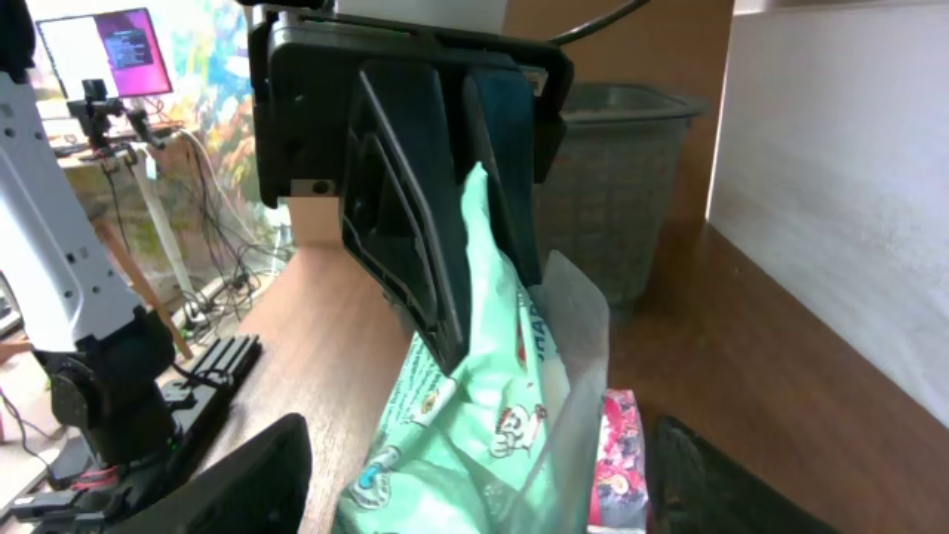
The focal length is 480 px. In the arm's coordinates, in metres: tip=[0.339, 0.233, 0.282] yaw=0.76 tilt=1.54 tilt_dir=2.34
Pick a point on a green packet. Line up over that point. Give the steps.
Green packet: at (463, 430)
Going straight down, the gripper lands at: (469, 442)
Gap right in the image ~ 0.000 m
Gap up in the image ~ -0.003 m
Image right, in the arm's axes = (cos(yaw), sin(yaw)) = (cos(0.76), sin(0.76)) = (0.725, 0.689)
Image up, in the arm's axes = (-sin(yaw), cos(yaw)) = (-0.689, 0.725)
Move = gap right * image right + gap up * image up = 0.000 * (0.725, 0.689) + (-0.003) * (-0.689, 0.725) = (0.002, -0.002) m
Target = tip + move = (0.339, 0.233) + (0.002, -0.002) = (0.341, 0.231) m
Length of the move = sqrt(0.002**2 + (-0.002)**2) = 0.003 m
Already lined up (within 0.02 m)? 0.003 < 0.02, so yes
